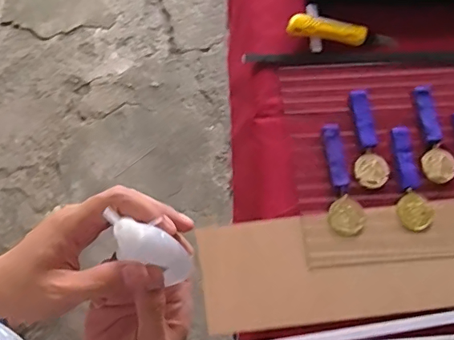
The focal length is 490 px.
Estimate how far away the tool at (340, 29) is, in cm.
78.5
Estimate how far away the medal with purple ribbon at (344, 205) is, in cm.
72.1
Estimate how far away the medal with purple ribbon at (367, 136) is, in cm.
74.4
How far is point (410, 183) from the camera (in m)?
0.72
